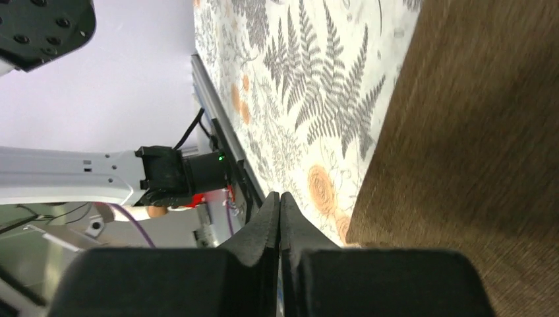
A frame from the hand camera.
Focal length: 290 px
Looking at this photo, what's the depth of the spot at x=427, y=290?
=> about 3.0 cm
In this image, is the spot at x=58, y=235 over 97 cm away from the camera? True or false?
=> false
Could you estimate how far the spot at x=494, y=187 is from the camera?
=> about 9.9 cm
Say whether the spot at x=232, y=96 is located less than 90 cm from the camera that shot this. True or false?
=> true
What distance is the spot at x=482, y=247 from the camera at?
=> about 10.7 cm
